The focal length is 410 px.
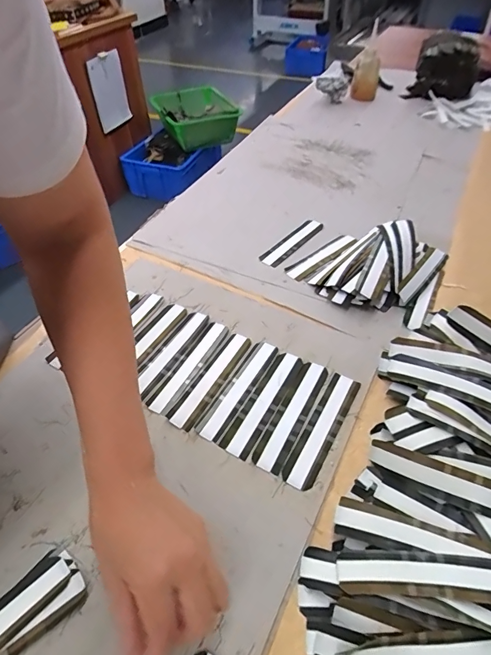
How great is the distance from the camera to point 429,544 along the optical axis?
1.093 ft

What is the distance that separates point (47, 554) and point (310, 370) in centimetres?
31.1

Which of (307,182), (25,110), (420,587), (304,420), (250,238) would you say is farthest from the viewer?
(307,182)

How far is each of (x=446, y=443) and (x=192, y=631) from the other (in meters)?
0.272

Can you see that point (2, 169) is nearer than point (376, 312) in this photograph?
Yes

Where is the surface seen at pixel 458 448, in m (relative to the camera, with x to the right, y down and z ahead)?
(0.202, 0.114, 0.390)

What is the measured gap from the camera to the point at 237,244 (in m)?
0.653

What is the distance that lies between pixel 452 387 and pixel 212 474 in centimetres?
26.0

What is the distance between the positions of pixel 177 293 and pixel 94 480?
30.5 cm

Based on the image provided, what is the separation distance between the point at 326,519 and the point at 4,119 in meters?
0.379

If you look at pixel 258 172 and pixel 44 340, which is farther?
pixel 258 172

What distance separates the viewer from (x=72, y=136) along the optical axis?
27.6 centimetres

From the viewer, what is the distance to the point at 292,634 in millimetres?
313

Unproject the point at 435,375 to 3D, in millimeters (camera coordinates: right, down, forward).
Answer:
(203, 51, 438)

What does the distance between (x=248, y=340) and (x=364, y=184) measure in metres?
0.431

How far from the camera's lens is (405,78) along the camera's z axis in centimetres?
112.2

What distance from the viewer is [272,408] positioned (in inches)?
17.40

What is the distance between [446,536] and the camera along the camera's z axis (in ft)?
1.111

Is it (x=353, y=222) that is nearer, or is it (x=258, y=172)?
(x=353, y=222)

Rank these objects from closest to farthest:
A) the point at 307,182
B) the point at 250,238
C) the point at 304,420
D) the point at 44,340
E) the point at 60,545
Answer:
the point at 60,545 < the point at 304,420 < the point at 44,340 < the point at 250,238 < the point at 307,182

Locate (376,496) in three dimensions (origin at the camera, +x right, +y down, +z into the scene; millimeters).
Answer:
(119, 155, 376)

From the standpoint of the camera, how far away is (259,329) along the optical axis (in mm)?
521

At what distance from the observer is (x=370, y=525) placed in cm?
34.8
